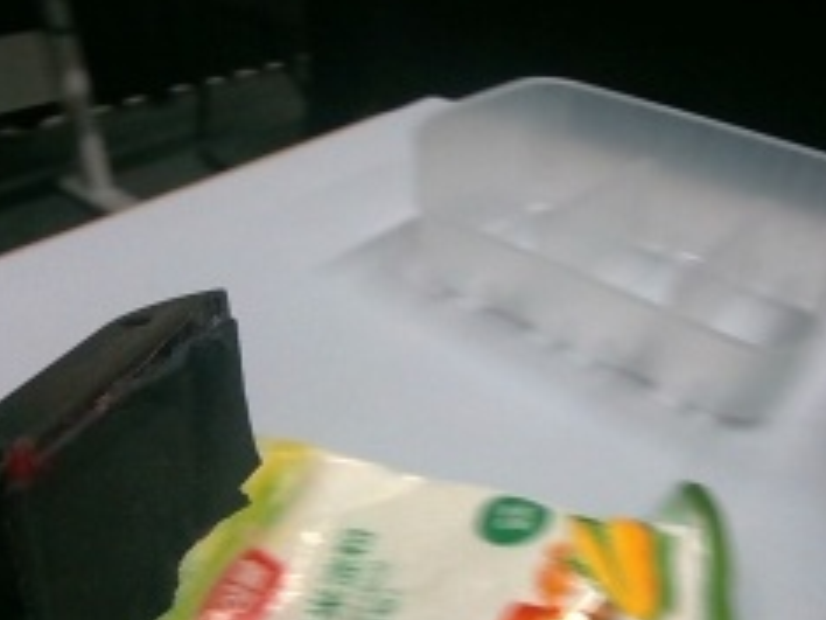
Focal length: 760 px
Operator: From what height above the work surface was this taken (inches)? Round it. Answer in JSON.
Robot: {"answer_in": 9}
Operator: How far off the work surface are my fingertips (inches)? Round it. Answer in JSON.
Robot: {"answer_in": 7}
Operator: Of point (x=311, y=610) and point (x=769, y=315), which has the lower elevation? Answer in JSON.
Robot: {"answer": "point (x=769, y=315)"}
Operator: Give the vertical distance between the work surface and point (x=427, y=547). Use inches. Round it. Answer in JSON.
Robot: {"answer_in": 1}
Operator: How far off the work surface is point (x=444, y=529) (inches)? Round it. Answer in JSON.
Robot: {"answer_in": 1}
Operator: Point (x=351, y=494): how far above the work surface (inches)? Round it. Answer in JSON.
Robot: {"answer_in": 1}
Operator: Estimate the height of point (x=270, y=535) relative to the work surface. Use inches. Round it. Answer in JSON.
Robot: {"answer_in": 1}
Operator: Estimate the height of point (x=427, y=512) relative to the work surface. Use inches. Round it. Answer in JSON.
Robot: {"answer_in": 1}
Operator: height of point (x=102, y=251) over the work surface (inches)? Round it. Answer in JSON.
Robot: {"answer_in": 0}
